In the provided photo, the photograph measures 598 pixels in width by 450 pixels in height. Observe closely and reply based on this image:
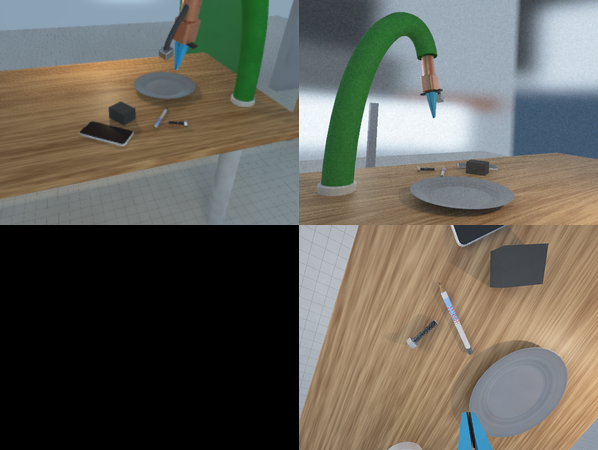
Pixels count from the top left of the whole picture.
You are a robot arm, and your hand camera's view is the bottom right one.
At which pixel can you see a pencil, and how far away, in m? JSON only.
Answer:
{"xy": [455, 319], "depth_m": 0.264}

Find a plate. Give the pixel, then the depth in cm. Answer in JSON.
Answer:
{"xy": [519, 391], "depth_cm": 36.7}

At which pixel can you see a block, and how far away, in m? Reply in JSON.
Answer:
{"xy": [518, 265], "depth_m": 0.222}

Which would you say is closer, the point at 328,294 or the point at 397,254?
the point at 397,254

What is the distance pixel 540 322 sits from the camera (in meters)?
0.315

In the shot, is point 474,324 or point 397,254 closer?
point 397,254

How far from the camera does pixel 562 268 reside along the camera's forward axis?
0.284 m

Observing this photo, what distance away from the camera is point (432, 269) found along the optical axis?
238mm

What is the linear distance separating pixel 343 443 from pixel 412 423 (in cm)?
14.7

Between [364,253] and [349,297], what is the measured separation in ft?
0.223

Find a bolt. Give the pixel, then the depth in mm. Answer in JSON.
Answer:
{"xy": [420, 335], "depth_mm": 257}

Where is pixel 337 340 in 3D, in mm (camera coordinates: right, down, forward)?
(-184, 4, 244)

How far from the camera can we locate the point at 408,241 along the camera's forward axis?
0.218 metres

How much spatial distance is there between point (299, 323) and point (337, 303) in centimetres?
95.8

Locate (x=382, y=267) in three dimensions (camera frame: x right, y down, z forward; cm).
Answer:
(-9.9, -10.6, 22.3)

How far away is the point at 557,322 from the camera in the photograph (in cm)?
32.5

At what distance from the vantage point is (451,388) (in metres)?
0.326

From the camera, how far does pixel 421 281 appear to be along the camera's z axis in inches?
9.47

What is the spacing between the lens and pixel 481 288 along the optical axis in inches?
10.41

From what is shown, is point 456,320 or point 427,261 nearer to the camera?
point 427,261

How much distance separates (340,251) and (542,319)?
101.6 cm
